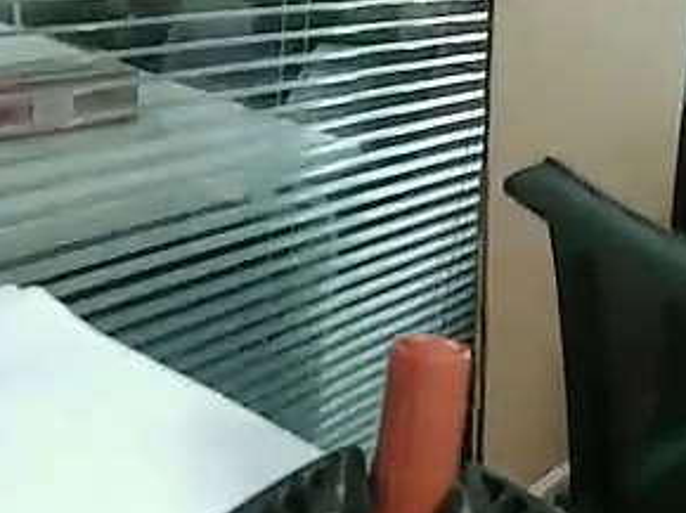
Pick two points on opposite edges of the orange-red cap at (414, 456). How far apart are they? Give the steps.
Actual size ≈ 1.0 cm
Endpoints: (377, 451), (459, 463)
Size in pixels = √((459 - 377)² + (463 - 451)²) = 83 px
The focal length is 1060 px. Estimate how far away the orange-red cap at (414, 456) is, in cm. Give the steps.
Depth = focal length · actual size / size in pixels = 1060 · 1.0 / 83 = 12.8 cm
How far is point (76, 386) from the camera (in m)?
0.600
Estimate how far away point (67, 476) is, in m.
0.532
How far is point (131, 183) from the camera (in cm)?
83.4
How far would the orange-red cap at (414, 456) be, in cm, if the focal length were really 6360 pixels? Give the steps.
Depth = focal length · actual size / size in pixels = 6360 · 1.0 / 83 = 76.6 cm
